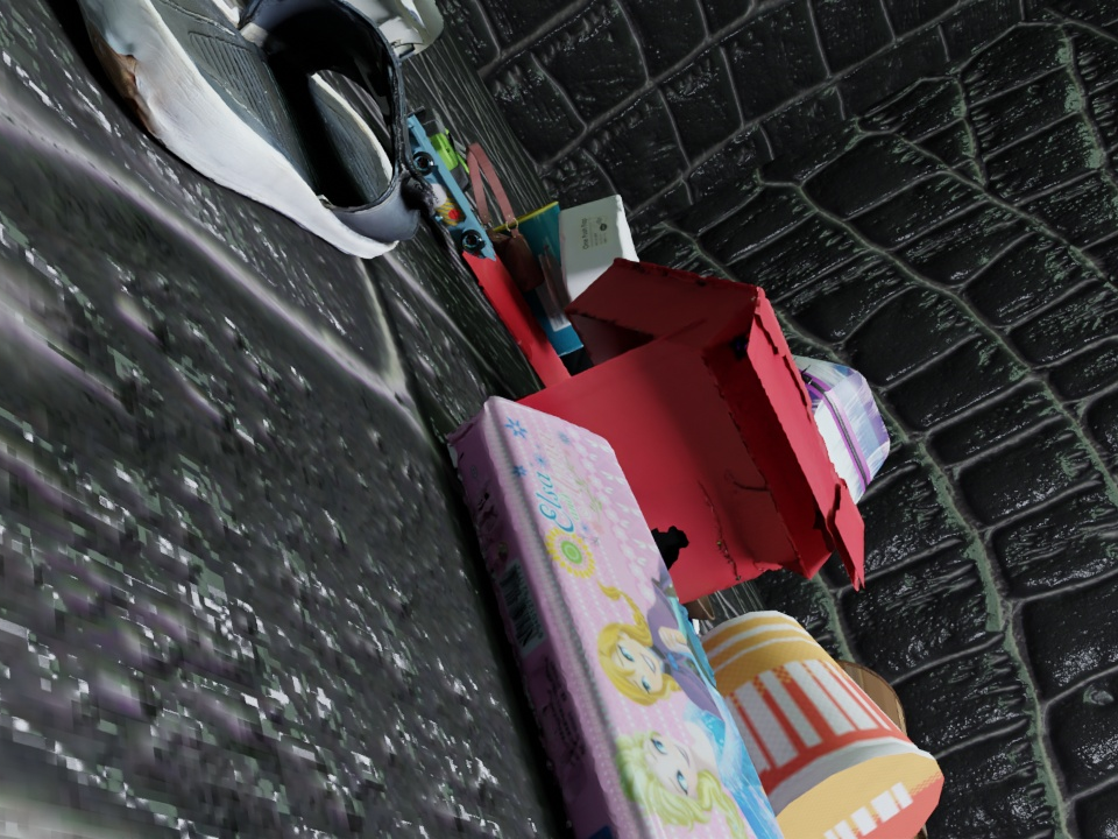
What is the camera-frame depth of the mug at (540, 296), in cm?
93.4
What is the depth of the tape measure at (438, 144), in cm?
86.3
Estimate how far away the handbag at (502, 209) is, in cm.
85.1
